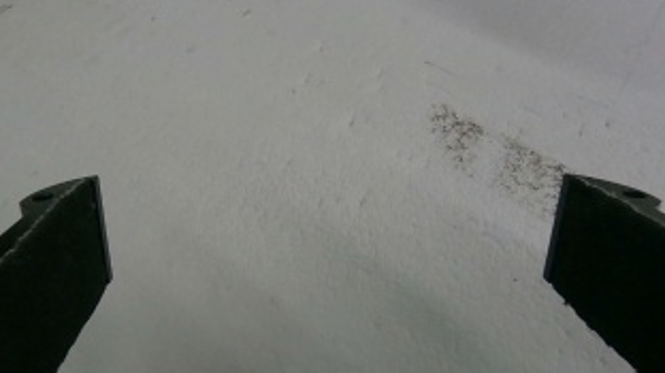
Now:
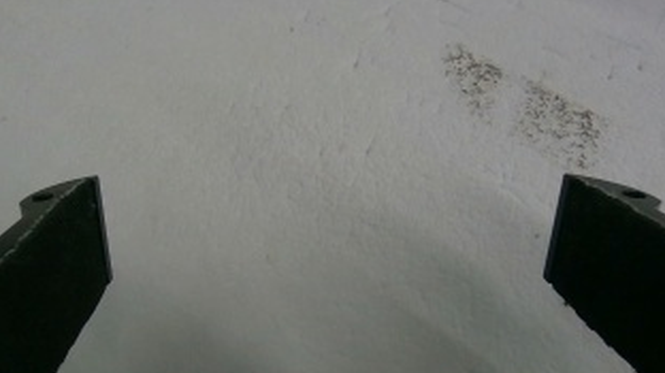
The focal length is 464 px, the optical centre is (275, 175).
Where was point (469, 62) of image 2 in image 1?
[453, 121]
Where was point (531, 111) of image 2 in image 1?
[509, 165]
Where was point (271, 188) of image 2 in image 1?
[275, 236]
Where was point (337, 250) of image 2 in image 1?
[334, 293]
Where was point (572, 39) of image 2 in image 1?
[546, 99]
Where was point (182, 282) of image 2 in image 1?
[194, 322]
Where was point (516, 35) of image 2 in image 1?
[496, 95]
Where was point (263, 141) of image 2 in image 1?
[267, 193]
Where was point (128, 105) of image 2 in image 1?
[147, 160]
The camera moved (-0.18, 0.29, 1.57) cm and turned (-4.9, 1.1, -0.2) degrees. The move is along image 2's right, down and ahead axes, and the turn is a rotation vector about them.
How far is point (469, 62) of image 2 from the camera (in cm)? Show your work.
Same point in image 1: (453, 121)
Lens distortion: small
With the camera's turn undone = (453, 121) rotated by (4.9, -1.1, 0.2) degrees = (445, 81)
Shift in x = 445 - 469 = -24 px
Pixels from centre = 445 - 275 = 170 px
Depth = (focal length * move right - pixels from centre * move ahead) / shift = (464 * (-0.18) - 170 * 1.57) / (-24) = (-83.52 - 266.9) / (-24) = -350.42 / (-24) = 14.6 cm
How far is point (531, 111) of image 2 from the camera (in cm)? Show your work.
Same point in image 1: (509, 165)
Lens distortion: small
With the camera's turn undone = (509, 165) rotated by (4.9, -1.1, 0.2) degrees = (499, 126)
Shift in x = 499 - 531 = -32 px
Pixels from centre = 499 - 275 = 224 px
Depth = (focal length * move right - pixels from centre * move ahead) / shift = (464 * (-0.18) - 224 * 1.57) / (-32) = (-83.52 - 351.68) / (-32) = -435.2 / (-32) = 13.6 cm
